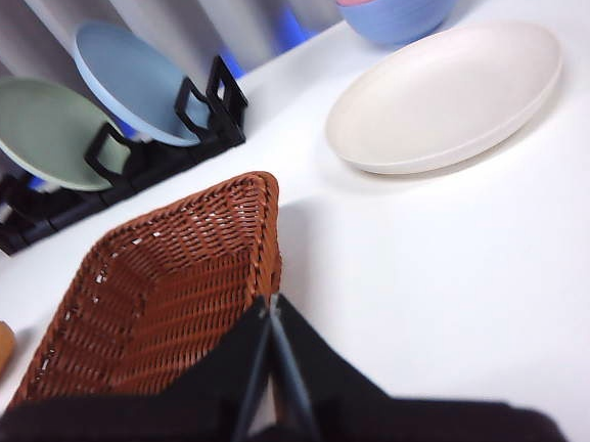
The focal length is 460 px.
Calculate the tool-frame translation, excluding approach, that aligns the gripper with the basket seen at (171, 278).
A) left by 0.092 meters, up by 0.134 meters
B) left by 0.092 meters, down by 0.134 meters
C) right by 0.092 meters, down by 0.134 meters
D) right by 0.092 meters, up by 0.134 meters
B) left by 0.092 meters, down by 0.134 meters
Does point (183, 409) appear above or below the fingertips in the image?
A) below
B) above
A) below
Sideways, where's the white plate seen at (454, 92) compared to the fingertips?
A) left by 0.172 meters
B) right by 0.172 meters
B) right by 0.172 meters
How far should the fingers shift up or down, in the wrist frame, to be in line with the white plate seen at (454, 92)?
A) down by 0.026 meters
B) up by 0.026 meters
B) up by 0.026 meters
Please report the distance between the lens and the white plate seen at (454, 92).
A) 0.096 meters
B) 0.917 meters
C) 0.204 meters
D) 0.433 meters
D) 0.433 meters
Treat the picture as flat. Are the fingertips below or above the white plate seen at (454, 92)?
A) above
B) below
B) below
